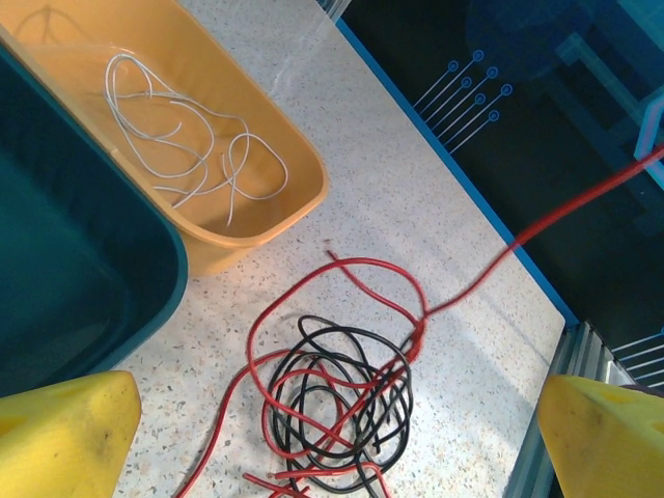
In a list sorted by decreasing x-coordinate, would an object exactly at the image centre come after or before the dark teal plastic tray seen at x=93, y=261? before
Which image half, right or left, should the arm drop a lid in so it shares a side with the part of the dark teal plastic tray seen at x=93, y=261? left
